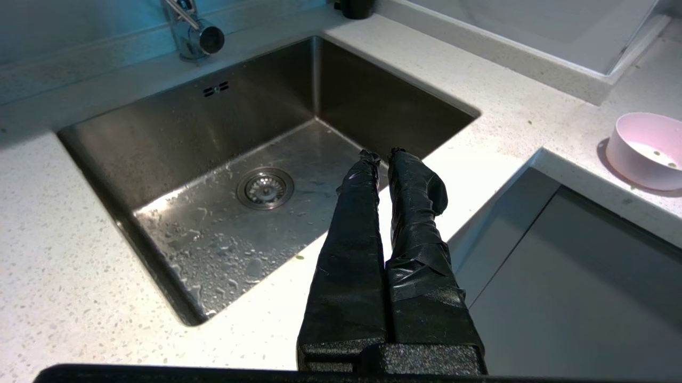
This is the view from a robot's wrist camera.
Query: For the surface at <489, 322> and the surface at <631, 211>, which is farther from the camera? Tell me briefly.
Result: The surface at <489, 322> is the more distant one.
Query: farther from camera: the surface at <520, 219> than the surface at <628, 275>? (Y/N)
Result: Y
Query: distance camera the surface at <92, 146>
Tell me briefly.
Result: It's roughly 519 mm from the lens.
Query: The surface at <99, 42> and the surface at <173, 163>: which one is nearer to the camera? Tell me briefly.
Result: Going with the surface at <99, 42>.
